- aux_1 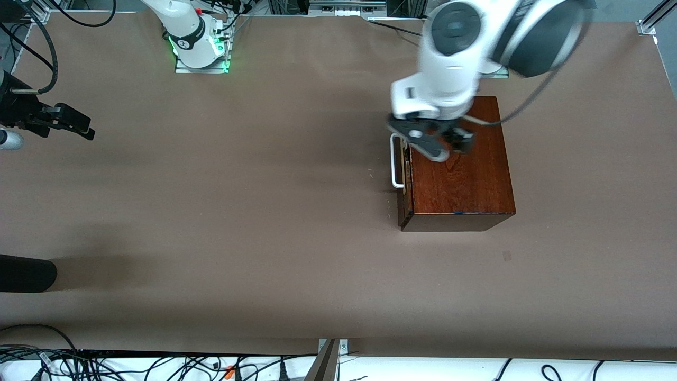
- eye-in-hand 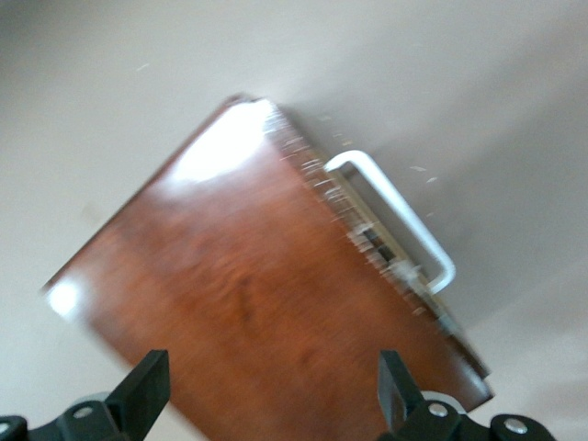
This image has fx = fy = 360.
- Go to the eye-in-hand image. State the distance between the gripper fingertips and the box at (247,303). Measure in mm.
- 153 mm
